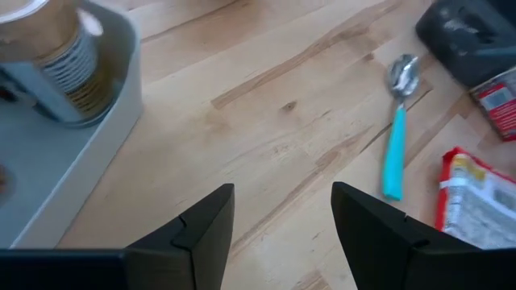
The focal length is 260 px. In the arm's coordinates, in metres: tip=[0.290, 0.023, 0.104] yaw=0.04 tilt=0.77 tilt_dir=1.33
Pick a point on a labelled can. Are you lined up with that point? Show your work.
Labelled can: pixel (54, 67)
Where the gripper would land if lowered vertically: (235, 222)
Offset right in the image ≈ -0.119 m
Offset up in the image ≈ 0.072 m
Image right, in the arm's axes = (cos(yaw), sin(yaw)) = (cos(0.04), sin(0.04)) = (0.999, 0.040)
Image up, in the arm's axes = (-sin(yaw), cos(yaw)) = (-0.040, 0.999)
Move = offset right * image right + offset up * image up = -0.119 * (0.999, 0.040) + 0.072 * (-0.040, 0.999) = (-0.122, 0.067) m
New position = tip + move = (0.290, 0.023) + (-0.122, 0.067) = (0.168, 0.090) m
Length of the move = sqrt((-0.122)^2 + 0.067^2) = 0.139 m
Lined up (within 0.02 m)? 0.139 >= 0.02, so no
